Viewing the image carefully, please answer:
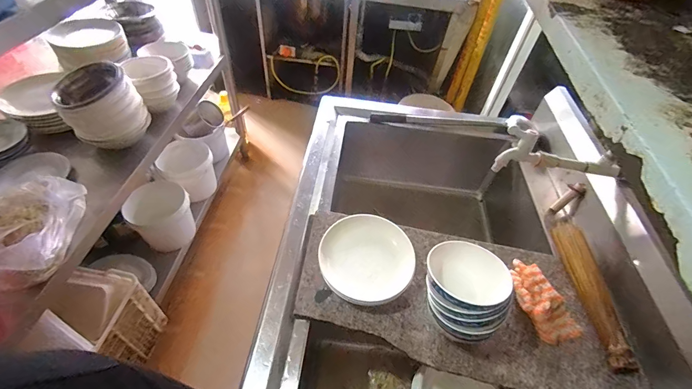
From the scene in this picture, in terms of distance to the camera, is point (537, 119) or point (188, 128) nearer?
point (537, 119)

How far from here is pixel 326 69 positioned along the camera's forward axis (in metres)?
1.985

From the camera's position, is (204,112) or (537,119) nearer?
(537,119)

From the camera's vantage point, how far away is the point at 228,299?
1.278 m

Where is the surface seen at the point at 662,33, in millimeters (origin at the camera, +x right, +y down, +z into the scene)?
(313, -159, 325)

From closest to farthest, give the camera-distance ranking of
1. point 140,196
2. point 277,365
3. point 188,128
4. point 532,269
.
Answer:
1. point 277,365
2. point 532,269
3. point 140,196
4. point 188,128

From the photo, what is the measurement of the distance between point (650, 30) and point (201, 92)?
1260 mm

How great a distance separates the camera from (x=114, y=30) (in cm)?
113.6

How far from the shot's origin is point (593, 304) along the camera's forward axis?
0.577 metres

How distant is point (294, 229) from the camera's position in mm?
674

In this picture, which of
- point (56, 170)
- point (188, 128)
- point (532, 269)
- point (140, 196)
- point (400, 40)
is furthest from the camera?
point (400, 40)

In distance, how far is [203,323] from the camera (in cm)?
120.8

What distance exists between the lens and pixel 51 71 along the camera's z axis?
3.643 feet

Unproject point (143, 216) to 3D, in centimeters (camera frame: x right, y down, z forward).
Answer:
(-76.4, 8.4, 124.2)

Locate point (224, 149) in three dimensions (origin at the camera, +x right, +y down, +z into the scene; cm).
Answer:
(-56.3, -21.1, 152.1)

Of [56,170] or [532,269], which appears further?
[56,170]

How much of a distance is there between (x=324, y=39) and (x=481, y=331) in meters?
2.072

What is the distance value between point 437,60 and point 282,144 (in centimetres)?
108.1

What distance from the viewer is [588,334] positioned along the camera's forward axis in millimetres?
563

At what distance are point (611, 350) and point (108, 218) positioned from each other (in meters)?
1.104

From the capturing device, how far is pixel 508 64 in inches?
53.83

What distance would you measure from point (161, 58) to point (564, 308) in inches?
51.58

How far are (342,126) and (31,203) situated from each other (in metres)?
0.751
